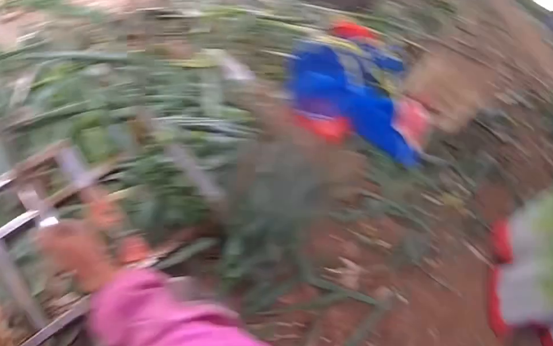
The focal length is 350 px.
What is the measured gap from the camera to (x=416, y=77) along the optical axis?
166.0 centimetres

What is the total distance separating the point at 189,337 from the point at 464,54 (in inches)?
89.10

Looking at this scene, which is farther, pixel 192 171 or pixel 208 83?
pixel 208 83

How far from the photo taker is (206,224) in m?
0.858

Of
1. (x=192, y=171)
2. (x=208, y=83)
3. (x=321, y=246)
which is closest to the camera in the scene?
(x=192, y=171)

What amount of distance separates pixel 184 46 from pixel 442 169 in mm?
1177

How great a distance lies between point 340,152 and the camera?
1.185 metres

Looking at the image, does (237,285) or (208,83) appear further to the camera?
(208,83)

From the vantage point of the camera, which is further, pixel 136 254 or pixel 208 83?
pixel 208 83

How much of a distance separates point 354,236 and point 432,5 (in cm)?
218.3

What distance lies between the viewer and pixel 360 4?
1899 mm

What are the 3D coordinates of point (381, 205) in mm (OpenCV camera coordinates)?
(359, 116, 1171)

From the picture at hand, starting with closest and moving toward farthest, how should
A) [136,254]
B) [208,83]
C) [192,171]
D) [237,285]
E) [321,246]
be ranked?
1. [136,254]
2. [192,171]
3. [237,285]
4. [321,246]
5. [208,83]

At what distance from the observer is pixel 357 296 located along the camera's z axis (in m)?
1.004

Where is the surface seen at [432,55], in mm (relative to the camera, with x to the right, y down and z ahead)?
(894, -645, 1789)

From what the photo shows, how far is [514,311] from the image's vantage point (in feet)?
3.513

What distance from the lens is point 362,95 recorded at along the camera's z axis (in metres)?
1.358

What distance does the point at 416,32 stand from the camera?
1887 millimetres

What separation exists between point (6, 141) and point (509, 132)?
2546 mm

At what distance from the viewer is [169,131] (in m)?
0.890

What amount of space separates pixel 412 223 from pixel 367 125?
0.407 m

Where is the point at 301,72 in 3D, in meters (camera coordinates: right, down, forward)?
(0.094, -0.377, 1.300)

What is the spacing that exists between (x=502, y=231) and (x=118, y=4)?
6.176 feet
